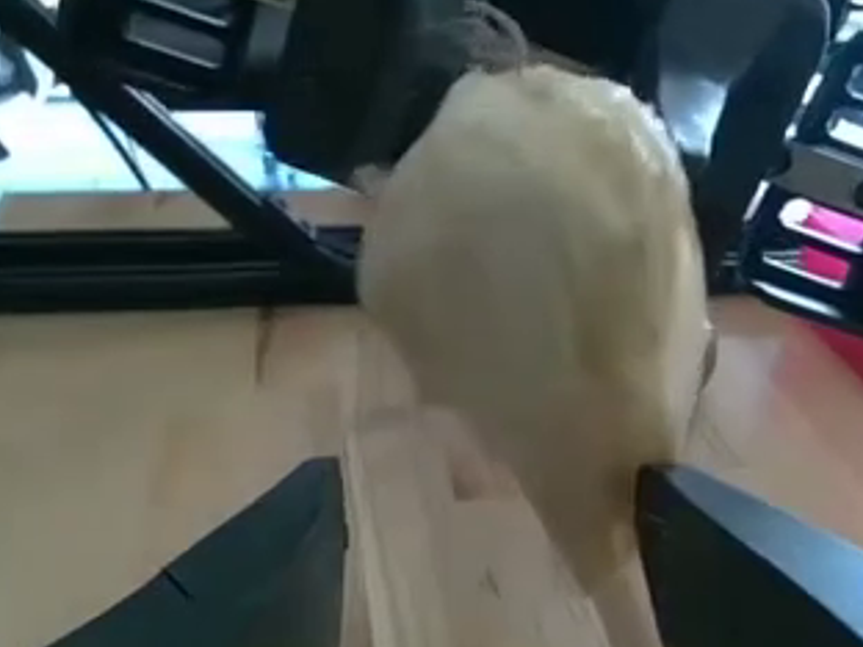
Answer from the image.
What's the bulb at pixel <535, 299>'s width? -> 0.048 m.
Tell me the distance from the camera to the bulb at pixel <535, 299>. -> 0.105 m.
